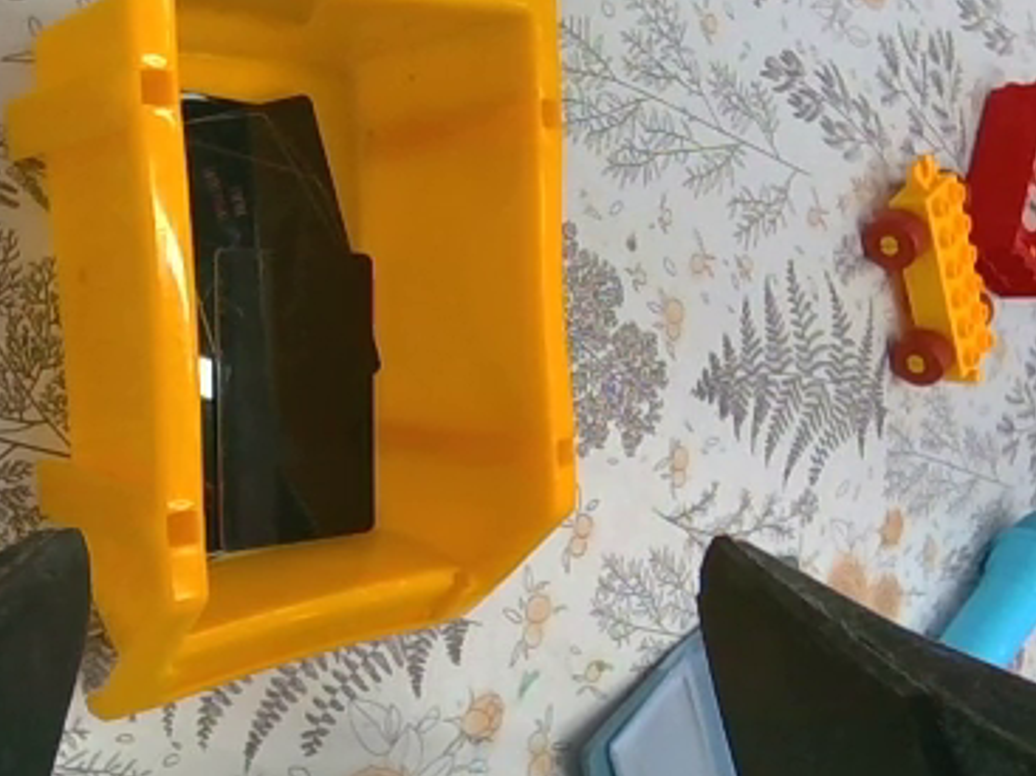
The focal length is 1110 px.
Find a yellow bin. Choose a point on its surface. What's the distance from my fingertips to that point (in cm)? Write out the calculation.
Where the fingertips would meet: at (391, 559), depth: about 14.9 cm
Yellow bin: at (422, 60), depth: about 31.0 cm
Ahead = object depth - fingertip depth = 31.0 - 14.9 = 16.1 cm
Right of the fingertips: about 0.7 cm
Down from the fingertips: about -12.0 cm
Total distance = sqrt(ahead^2 + right^2 + down^2) = sqrt(16.1^2 + 0.7^2 + (-12.0)^2) = 20.1 cm
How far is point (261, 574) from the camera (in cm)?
30.7
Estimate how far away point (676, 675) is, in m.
0.449
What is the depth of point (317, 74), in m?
0.326
